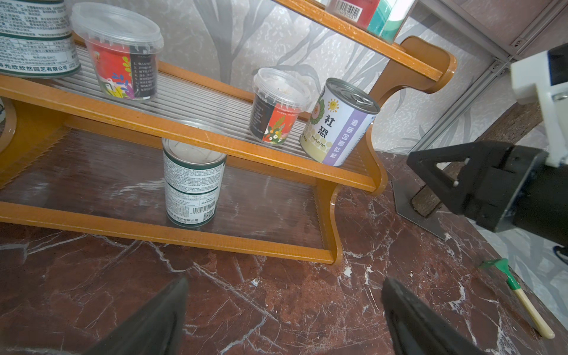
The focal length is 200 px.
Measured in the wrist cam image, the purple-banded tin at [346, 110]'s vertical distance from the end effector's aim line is 49 mm up.
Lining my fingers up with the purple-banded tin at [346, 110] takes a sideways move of 71 mm to the right.
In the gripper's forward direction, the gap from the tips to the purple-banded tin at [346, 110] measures 169 mm.
